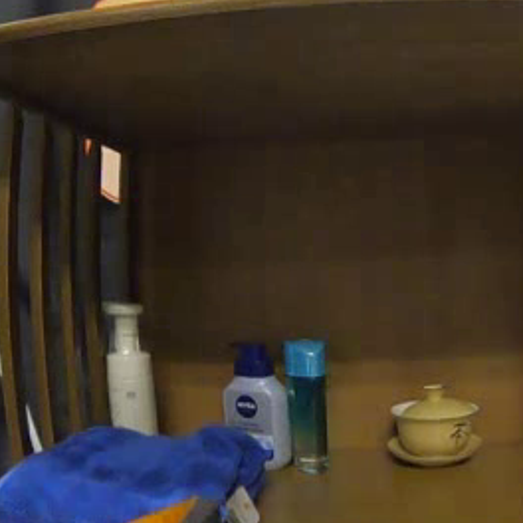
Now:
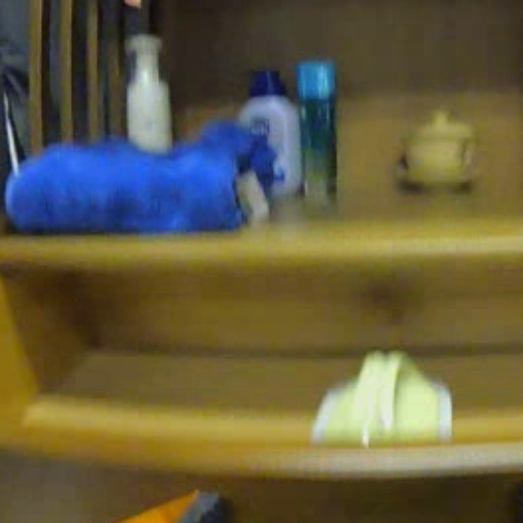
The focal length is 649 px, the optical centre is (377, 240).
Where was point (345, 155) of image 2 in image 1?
[335, 424]
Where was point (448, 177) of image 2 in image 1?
[444, 457]
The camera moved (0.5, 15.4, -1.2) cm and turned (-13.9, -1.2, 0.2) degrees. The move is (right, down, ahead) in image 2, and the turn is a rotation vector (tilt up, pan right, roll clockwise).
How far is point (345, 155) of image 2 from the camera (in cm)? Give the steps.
Match in image 1: (335, 424)
Lens distortion: too large to triangulate
Depth by eye ≈ 71.5 cm
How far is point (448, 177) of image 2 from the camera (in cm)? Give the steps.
Match in image 1: (444, 457)
Lens distortion: too large to triangulate
Depth by eye ≈ 62.8 cm
